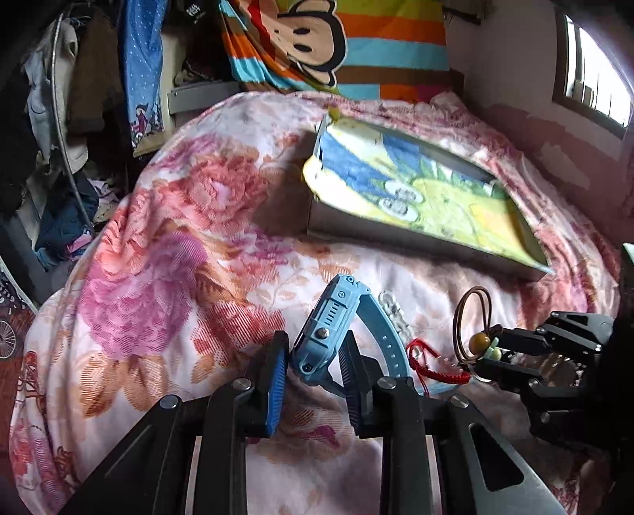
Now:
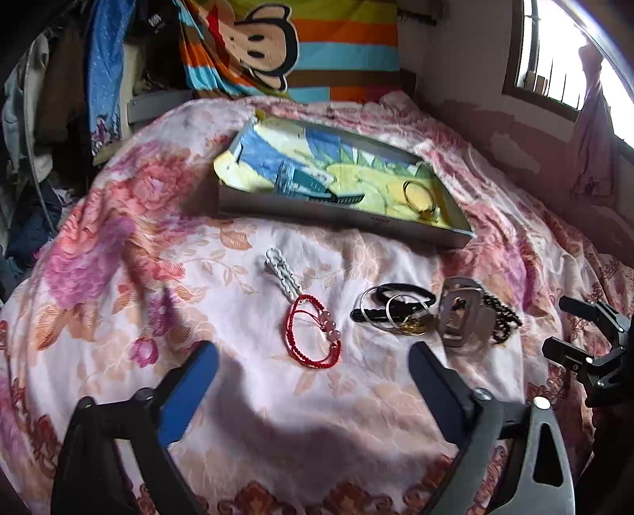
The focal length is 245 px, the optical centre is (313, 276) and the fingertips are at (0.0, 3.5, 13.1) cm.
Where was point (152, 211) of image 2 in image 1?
[218, 223]
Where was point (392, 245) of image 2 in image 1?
[487, 283]
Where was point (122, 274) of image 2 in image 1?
[196, 323]
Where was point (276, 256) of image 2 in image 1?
[389, 302]
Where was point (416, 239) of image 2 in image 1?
[505, 273]
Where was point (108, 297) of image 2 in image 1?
[181, 357]
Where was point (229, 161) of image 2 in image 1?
[315, 168]
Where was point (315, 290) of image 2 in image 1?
[430, 344]
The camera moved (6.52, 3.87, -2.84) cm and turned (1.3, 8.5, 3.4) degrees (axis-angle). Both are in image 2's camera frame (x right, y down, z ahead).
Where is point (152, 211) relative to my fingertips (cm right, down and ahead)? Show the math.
Same point in image 1: (218, 223)
Lens distortion: too large to triangulate
Estimated depth ≈ 24.7 cm
Right of the camera ≈ -19.9 cm
Down from the camera ≈ -8.0 cm
From the fingertips = (right, down, depth) − fingertips = (-19.9, -8.0, 24.7) − (0.0, 3.5, 13.1) = (-19.9, -11.5, 11.6) cm
Between the fingers? no
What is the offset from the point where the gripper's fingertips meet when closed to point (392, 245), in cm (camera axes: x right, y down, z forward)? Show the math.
Same point in image 1: (487, 283)
Lens distortion: too large to triangulate
Estimated depth ≈ 27.2 cm
Right of the camera ≈ 9.2 cm
Down from the camera ≈ -3.5 cm
From the fingertips = (right, down, depth) − fingertips = (9.2, -3.5, 27.2) − (0.0, 3.5, 13.1) = (9.2, -7.0, 14.1) cm
Between the fingers? no
